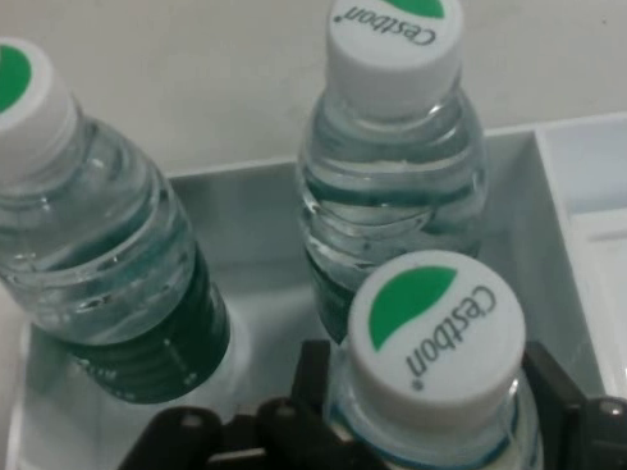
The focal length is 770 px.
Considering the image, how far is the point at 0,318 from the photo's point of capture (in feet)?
1.215

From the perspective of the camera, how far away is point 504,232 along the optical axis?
34.9cm

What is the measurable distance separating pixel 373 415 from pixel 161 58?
33.9cm

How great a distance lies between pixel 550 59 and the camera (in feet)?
1.355

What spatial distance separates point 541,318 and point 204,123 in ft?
0.676

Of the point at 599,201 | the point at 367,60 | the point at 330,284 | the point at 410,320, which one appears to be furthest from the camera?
the point at 599,201

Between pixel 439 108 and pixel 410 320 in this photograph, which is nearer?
pixel 410 320

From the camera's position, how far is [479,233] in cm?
24.7

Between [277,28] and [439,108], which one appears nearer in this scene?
[439,108]

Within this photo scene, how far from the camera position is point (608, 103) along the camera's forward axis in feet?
1.297

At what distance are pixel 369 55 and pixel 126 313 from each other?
0.116 m

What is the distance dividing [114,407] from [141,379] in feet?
0.223

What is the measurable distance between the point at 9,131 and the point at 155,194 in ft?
0.195

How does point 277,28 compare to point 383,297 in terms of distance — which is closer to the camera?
point 383,297

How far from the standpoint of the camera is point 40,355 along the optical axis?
0.280m

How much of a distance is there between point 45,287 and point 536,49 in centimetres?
29.8

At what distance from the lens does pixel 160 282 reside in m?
0.242

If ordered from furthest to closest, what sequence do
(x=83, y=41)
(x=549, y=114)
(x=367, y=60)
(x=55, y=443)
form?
(x=83, y=41) → (x=549, y=114) → (x=55, y=443) → (x=367, y=60)

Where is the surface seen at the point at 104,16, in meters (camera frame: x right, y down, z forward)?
(-0.126, -0.132, 0.465)

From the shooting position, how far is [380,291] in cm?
15.2

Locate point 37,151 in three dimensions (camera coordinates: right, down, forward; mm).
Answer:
(-67, -20, 187)

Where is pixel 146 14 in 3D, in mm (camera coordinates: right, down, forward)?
(-100, -131, 462)

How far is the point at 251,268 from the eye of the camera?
363 millimetres
